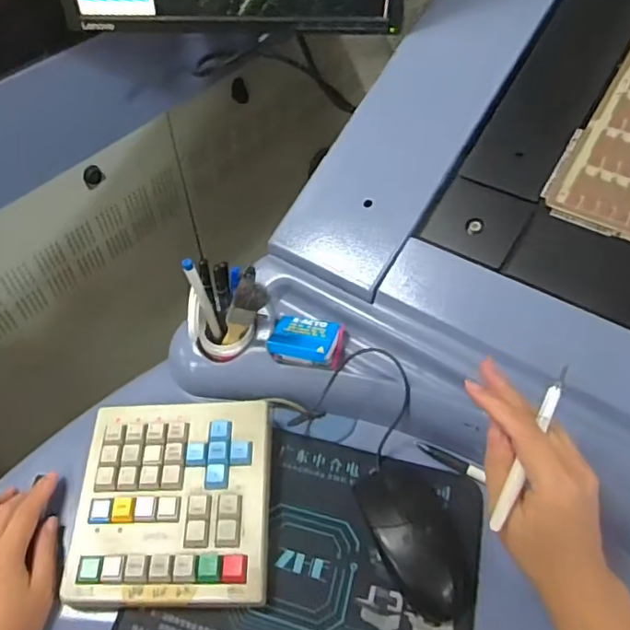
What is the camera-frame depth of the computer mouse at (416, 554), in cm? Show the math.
Edges: (384, 466), (453, 620)
Physical size across the view ≈ 13.1 cm
Size in the image = √((453 − 384)² + (620 − 466)²) = 169 px
Focal length ≈ 570 px
Distance = focal length × physical size / size in the image = 570 × 13.1 / 169 = 44.2 cm
